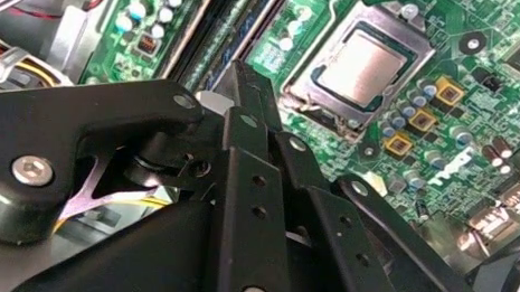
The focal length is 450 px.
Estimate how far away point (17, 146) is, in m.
0.077
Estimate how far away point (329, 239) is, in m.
0.089
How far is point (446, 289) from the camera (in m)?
0.096
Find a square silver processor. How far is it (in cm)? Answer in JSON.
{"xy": [365, 66], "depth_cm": 21.3}
